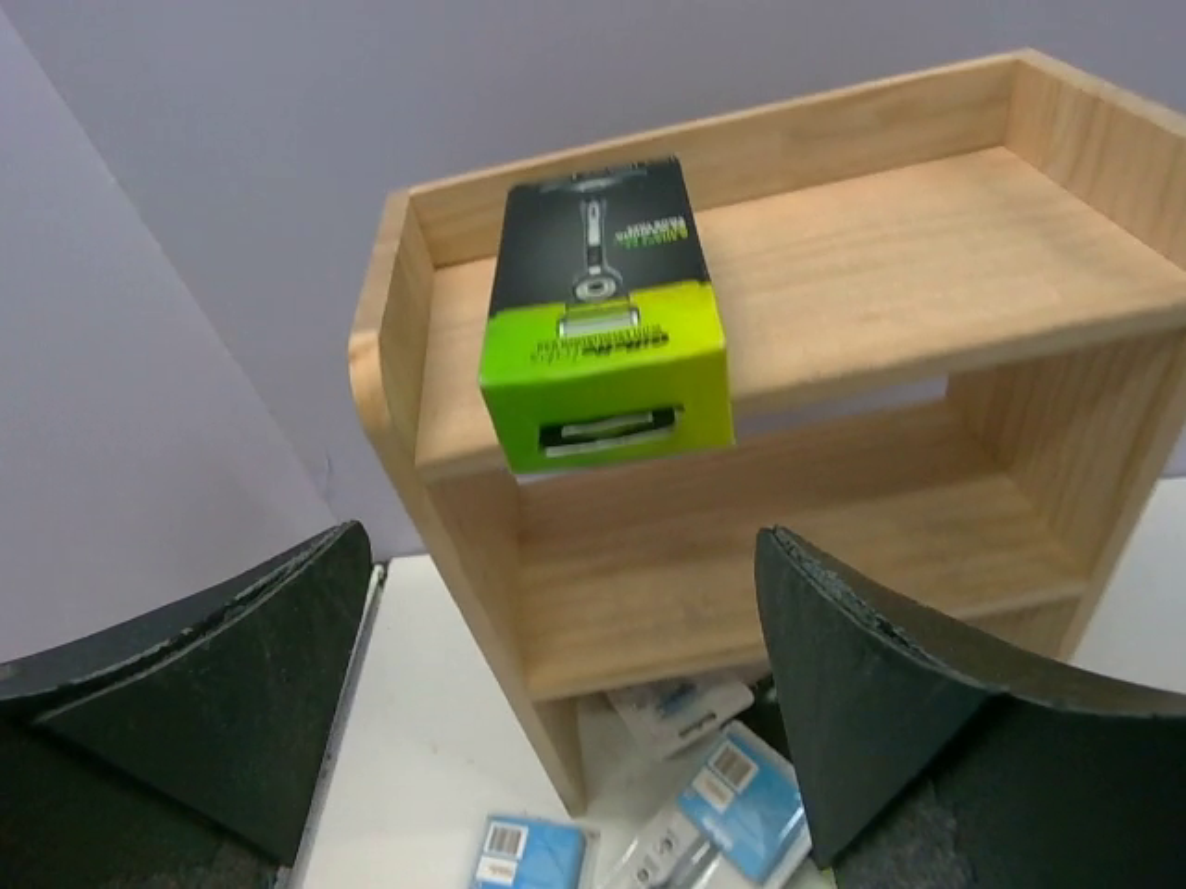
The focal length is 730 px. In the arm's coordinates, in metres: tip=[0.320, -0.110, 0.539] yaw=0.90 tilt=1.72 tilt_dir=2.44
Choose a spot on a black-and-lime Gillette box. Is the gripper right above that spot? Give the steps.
Black-and-lime Gillette box: pixel (603, 350)
Going straight down, the gripper lands at: (633, 767)
Error right in the picture: about -0.001 m
Error up in the picture: about 0.137 m
Picture right, in the arm's axes = (cos(yaw), sin(yaw)) = (cos(0.90), sin(0.90)) = (0.622, 0.783)
Picture up, in the arm's axes = (-sin(yaw), cos(yaw)) = (-0.783, 0.622)
Move = error right * picture right + error up * picture up = -0.001 * (0.622, 0.783) + 0.137 * (-0.783, 0.622) = (-0.108, 0.084) m
Goal = tip + move = (0.320, -0.110) + (-0.108, 0.084) = (0.212, -0.026) m
Length of the move = sqrt((-0.108)^2 + 0.084^2) = 0.137 m
Lined up (within 0.02 m)? 0.137 >= 0.02, so no
